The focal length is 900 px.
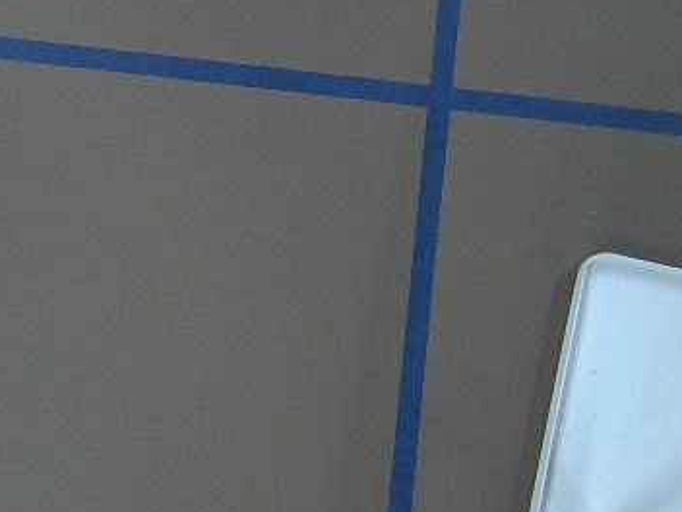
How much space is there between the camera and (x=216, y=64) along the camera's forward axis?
0.394 meters

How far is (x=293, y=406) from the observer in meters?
0.388

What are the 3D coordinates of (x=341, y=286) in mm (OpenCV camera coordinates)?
(0, 13, 393)

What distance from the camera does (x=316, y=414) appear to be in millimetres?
389

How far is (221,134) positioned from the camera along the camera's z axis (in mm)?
393

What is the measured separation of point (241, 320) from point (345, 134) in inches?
3.68

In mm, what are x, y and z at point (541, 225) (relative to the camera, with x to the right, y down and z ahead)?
(87, -13, 401)

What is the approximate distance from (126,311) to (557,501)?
0.200m

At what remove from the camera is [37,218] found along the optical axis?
0.384 metres

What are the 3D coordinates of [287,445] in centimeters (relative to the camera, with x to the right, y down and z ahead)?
(-2.3, 8.1, 38.7)

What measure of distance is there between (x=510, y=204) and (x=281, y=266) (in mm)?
104

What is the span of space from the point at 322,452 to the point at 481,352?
0.081 meters

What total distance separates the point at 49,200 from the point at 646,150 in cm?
26.3

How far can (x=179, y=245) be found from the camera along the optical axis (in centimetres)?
38.8

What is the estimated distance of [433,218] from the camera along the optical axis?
1.305ft

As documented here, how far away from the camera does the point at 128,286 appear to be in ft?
1.265

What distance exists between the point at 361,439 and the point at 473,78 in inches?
6.50

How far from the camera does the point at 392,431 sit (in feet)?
1.283
